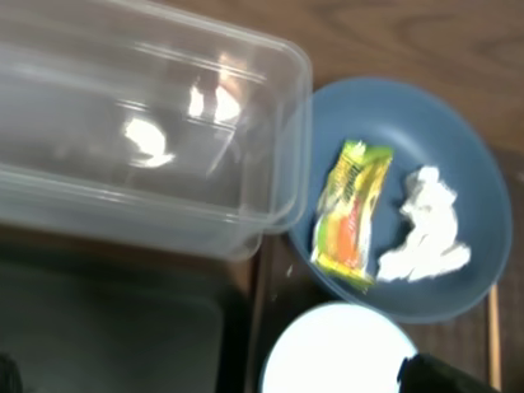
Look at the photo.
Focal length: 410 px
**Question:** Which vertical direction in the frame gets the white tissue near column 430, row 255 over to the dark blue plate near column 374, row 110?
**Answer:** up

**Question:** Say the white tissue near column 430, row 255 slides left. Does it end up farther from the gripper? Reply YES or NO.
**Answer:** NO.

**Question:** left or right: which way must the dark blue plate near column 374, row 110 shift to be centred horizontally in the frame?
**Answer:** left

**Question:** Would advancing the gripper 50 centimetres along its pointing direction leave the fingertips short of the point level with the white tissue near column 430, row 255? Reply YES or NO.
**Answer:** NO.

